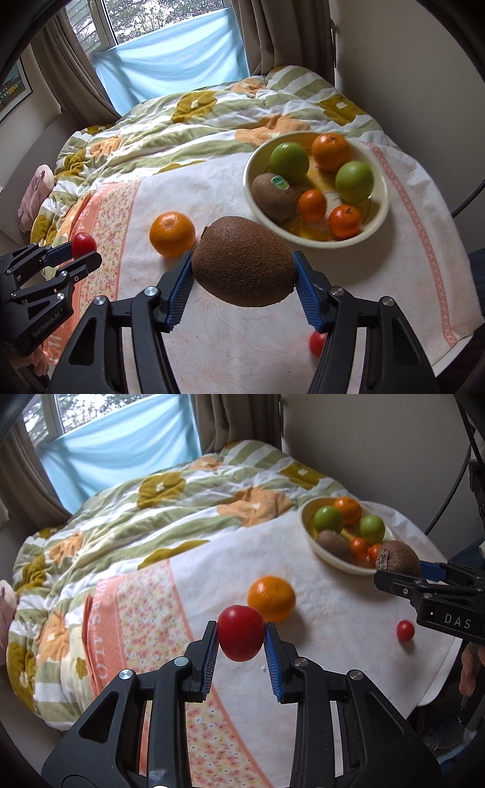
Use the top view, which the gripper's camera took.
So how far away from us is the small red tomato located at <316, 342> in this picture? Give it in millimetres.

126 millimetres.

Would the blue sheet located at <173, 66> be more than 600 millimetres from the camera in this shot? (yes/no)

Yes.

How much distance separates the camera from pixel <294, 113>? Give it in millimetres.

635 millimetres.

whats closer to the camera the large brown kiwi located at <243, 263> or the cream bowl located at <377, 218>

The large brown kiwi.

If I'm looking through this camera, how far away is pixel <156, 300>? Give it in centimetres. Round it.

7 centimetres.

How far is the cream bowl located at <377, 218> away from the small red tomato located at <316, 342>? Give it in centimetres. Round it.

15 centimetres.

